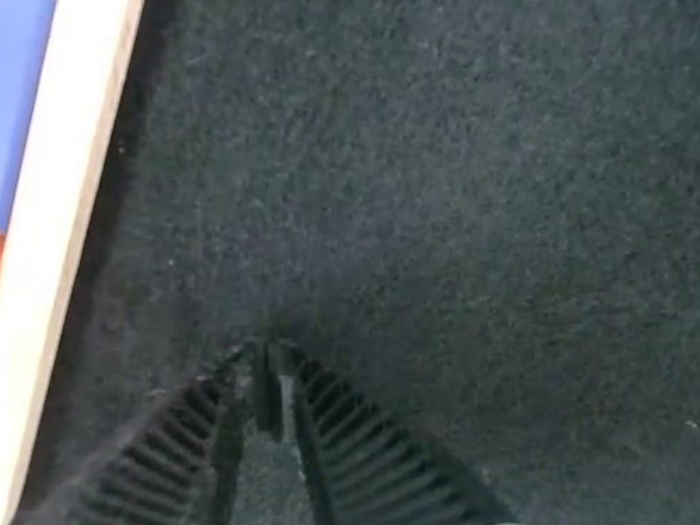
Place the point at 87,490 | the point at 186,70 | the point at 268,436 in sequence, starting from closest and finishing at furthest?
the point at 87,490, the point at 186,70, the point at 268,436

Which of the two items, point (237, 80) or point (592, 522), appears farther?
point (592, 522)

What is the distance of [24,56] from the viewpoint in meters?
0.102

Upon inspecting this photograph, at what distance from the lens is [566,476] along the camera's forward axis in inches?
5.22

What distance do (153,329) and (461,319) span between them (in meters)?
0.058

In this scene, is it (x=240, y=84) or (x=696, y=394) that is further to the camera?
(x=696, y=394)

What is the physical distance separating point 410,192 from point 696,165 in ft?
0.165

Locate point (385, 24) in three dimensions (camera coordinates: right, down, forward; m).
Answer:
(0.006, -0.039, 0.106)

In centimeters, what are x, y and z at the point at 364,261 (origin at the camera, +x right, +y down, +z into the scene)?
(0.3, 0.0, 11.7)

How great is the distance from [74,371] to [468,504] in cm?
7.7

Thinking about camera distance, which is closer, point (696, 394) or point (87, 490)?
point (87, 490)

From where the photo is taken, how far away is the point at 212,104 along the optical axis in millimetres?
107

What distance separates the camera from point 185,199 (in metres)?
0.111

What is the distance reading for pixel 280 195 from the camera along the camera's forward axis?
113 millimetres

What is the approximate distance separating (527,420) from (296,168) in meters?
0.068

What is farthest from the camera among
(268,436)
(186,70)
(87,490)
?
(268,436)

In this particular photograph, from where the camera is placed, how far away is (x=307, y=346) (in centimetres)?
12.1

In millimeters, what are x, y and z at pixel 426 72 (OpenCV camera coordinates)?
(13, -32, 109)

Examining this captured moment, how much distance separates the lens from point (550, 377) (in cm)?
12.6

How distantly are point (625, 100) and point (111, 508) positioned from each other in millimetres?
103

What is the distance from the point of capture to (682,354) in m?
0.126

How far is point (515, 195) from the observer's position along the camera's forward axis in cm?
11.6

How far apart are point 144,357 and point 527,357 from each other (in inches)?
2.89
